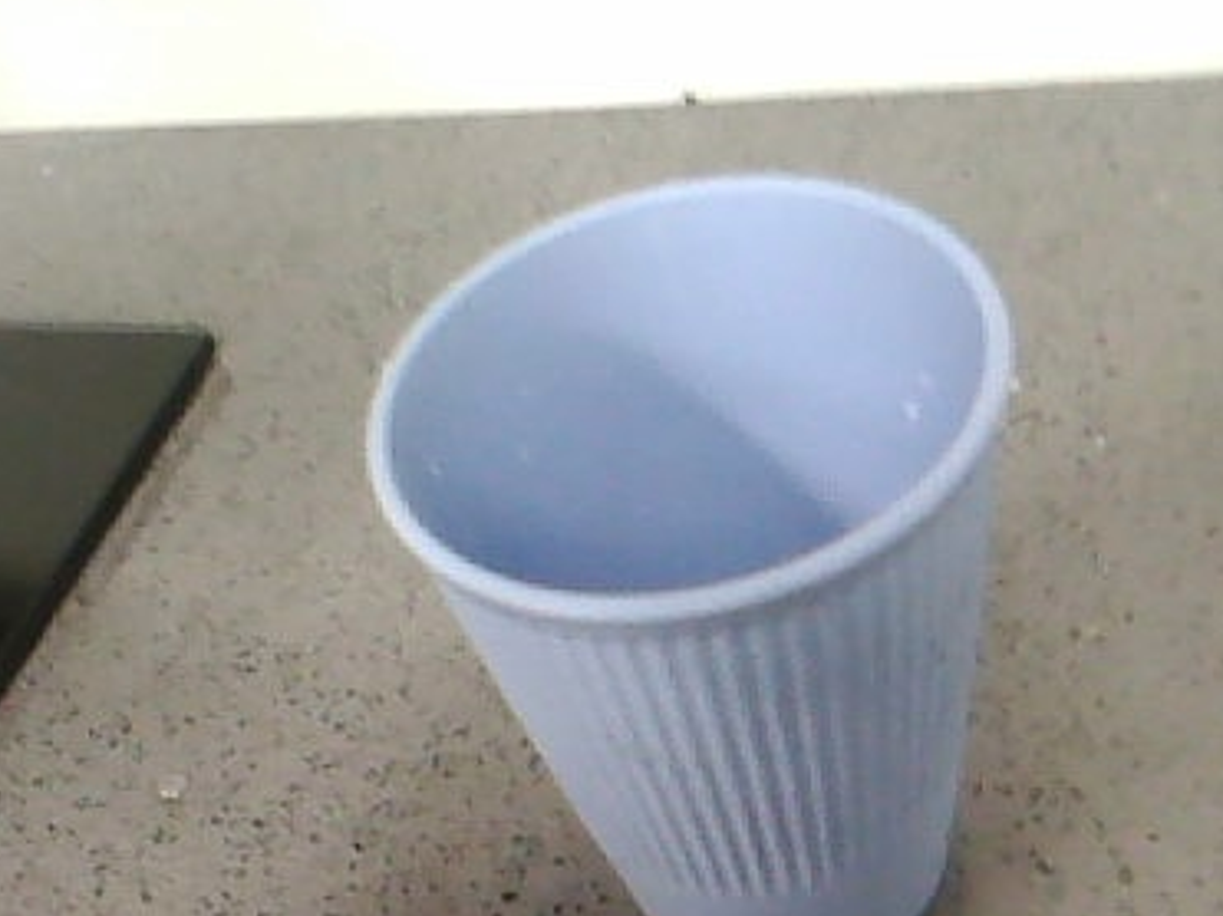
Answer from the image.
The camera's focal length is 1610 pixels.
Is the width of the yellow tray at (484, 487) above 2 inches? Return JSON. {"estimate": null}
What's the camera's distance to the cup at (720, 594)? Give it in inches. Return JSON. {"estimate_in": 7.1}
